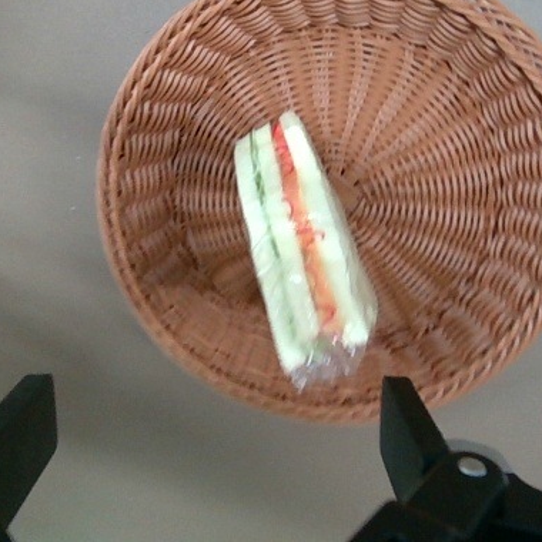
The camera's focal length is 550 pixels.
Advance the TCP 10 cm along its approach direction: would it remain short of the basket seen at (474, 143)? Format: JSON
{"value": true}

